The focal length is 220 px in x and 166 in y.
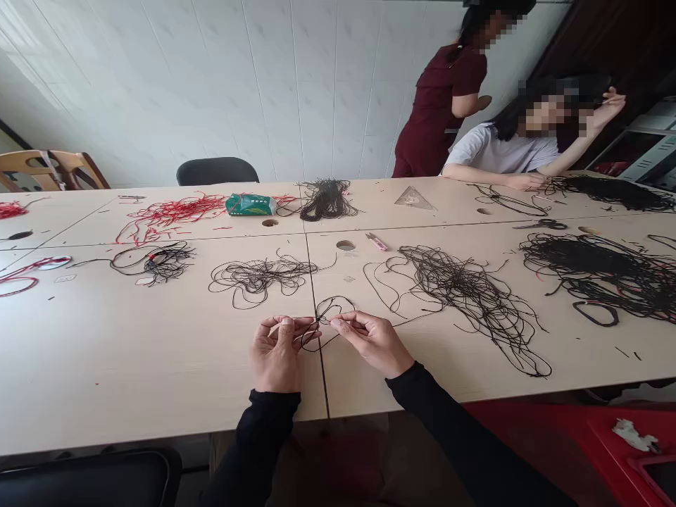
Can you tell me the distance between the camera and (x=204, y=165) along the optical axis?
1.233 meters

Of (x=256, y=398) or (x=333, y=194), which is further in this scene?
(x=333, y=194)

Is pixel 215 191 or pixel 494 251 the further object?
pixel 215 191

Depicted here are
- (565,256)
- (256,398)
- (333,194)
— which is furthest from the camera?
(333,194)

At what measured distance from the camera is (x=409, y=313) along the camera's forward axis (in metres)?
0.411

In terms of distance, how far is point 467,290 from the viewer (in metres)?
0.467

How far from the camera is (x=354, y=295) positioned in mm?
442

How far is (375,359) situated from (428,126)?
1.520 metres

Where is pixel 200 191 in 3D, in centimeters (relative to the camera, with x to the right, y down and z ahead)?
(-56.2, -33.3, 86.7)

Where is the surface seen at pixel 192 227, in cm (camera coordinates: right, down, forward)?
(-44.7, -10.8, 65.3)

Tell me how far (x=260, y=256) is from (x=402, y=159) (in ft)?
4.941

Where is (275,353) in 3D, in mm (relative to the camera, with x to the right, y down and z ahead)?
(-81, 168, 277)

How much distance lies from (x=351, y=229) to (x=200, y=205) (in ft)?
1.829

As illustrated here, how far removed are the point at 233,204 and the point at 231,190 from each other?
29.5cm

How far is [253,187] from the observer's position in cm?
94.4

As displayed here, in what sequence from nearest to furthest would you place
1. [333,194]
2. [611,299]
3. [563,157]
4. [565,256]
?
[611,299] → [565,256] → [333,194] → [563,157]

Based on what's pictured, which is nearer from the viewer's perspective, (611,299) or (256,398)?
(256,398)

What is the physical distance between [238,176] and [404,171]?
1149 mm

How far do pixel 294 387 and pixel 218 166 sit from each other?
4.855 ft

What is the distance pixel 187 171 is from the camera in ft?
4.062

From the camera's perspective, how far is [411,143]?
1399mm

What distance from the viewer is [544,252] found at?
0.579 meters

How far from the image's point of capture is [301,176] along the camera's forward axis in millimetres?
1980
